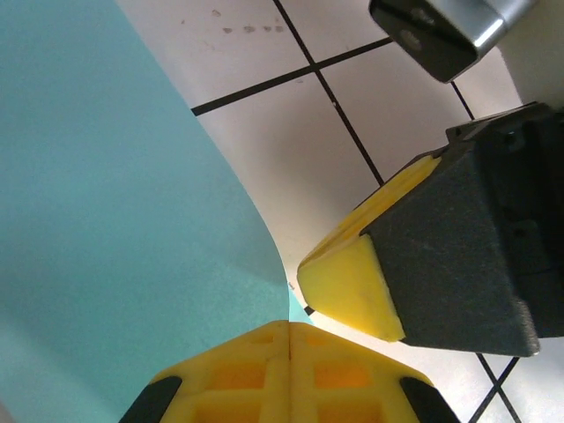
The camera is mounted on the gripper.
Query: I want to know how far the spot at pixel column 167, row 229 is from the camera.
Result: approx. 0.136 meters
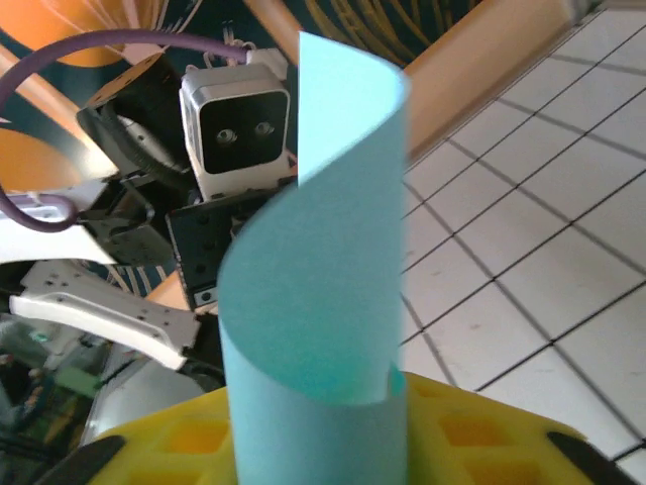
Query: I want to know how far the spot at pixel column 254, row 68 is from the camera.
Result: approx. 0.181 meters
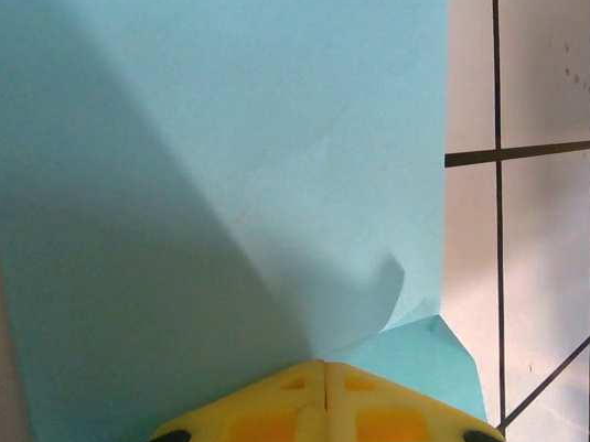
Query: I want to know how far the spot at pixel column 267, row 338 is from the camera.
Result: approx. 0.088 meters
